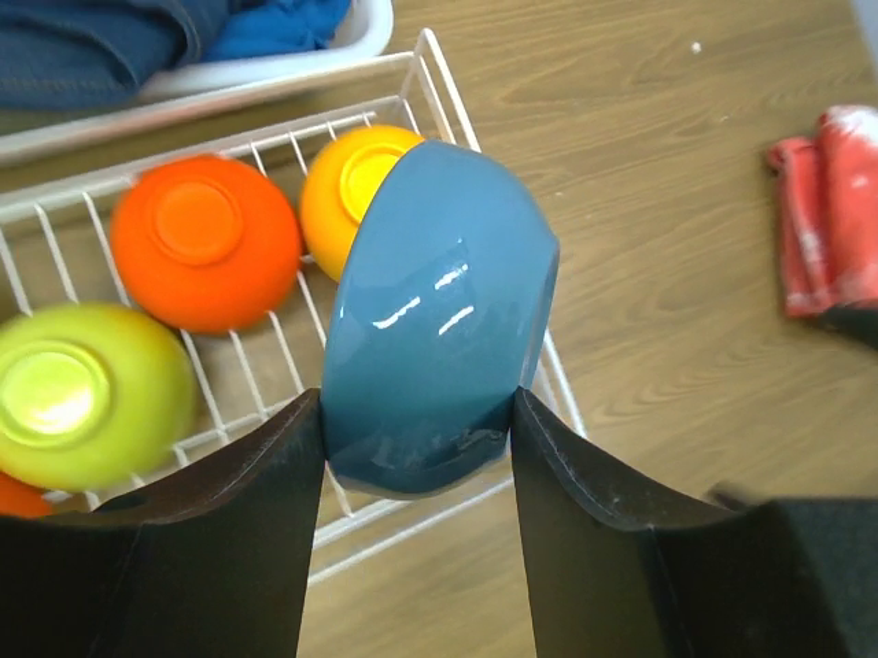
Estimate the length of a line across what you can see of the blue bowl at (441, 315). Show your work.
Actual size ≈ 9.8 cm
Opposite edges: (395, 497), (480, 155)
Size in the image = sqrt((480 - 395)^2 + (497 - 155)^2) = 352 px
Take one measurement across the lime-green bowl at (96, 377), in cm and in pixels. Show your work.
Actual size ≈ 10.0 cm
Opposite edges: (98, 303), (98, 487)
Size in the image = 487 - 303 = 184 px
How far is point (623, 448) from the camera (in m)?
0.451
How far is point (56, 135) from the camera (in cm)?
27.1
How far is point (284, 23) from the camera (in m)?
0.328
